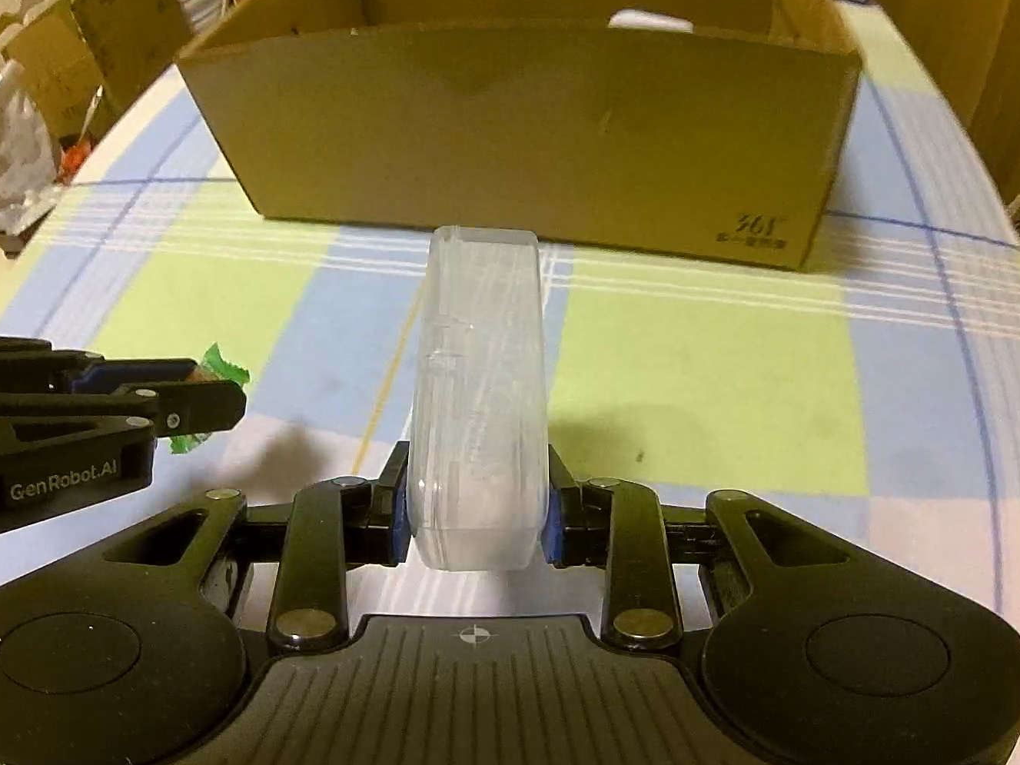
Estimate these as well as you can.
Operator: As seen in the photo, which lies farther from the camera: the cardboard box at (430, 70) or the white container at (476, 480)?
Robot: The cardboard box
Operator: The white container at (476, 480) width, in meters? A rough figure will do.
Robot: 0.03m
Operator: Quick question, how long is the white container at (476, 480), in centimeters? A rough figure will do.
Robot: 8cm
